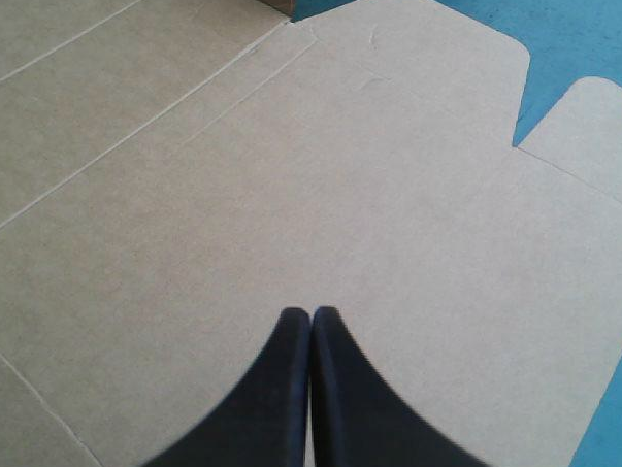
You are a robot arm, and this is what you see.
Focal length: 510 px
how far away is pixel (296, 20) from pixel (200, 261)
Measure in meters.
About 0.209 meters.
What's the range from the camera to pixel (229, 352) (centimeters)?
24.4 centimeters.
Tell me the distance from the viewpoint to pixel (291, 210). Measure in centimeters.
Pixel (291, 210) sits about 28.7 centimeters away.
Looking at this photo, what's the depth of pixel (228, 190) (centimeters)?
Its depth is about 29.1 centimeters.
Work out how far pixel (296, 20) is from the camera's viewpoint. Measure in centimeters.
Looks like 37.4 centimeters.
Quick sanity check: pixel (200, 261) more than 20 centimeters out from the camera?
yes
